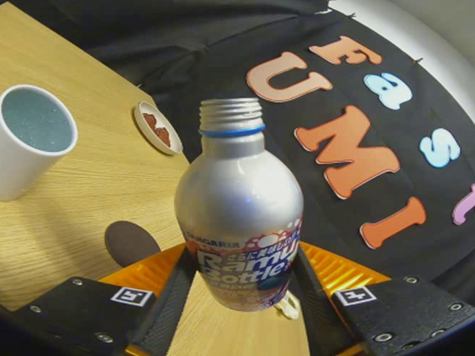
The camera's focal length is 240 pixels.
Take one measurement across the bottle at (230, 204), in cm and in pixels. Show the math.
Real size: about 6.0 cm
Edge pixels: (175, 204), (303, 204)
Size in pixels = 303 - 175 = 128 px
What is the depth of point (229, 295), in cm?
11.9
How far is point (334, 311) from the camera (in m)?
0.07
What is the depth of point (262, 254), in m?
0.10
